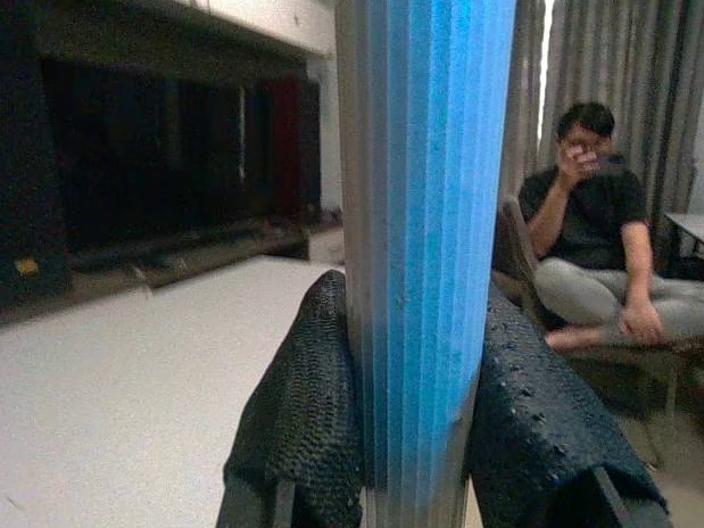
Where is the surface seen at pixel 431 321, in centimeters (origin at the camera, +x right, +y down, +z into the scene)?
(1.1, 0.8, 6.3)

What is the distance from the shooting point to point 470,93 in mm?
57

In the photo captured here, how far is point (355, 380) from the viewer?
0.230 feet

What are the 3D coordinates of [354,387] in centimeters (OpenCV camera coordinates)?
(0.0, 1.9, 7.0)

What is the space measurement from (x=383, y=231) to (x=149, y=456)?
56.8cm

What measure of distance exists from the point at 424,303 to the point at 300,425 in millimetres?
22

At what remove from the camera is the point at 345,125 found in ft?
0.20

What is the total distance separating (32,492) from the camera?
488mm

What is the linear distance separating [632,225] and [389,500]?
1.59 meters

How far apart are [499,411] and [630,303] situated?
1457mm

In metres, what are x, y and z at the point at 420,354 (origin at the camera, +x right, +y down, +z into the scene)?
(0.009, 0.013, 0.064)

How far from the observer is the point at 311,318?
74mm

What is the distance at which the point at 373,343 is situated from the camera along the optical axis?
0.07 metres

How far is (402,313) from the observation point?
0.205 feet

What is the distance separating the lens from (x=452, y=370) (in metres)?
0.07

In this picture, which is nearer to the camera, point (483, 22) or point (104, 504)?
point (483, 22)

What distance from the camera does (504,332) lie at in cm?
7.2

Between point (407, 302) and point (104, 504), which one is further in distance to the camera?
point (104, 504)
